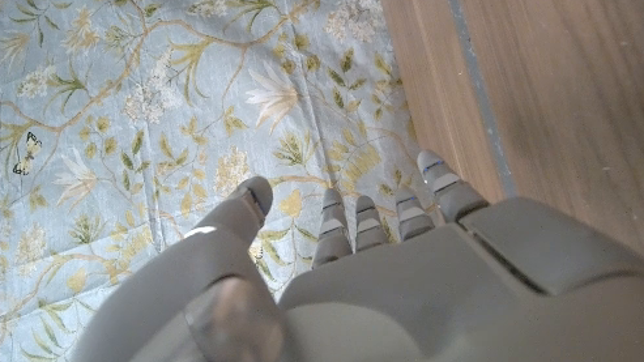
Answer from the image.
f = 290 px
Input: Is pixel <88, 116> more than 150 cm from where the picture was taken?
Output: nope
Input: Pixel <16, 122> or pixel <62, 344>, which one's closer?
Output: pixel <62, 344>
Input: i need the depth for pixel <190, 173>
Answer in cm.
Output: 55.6 cm
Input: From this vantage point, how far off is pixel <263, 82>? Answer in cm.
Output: 53.7 cm
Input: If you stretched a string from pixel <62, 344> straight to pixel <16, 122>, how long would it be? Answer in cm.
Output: 45.4 cm
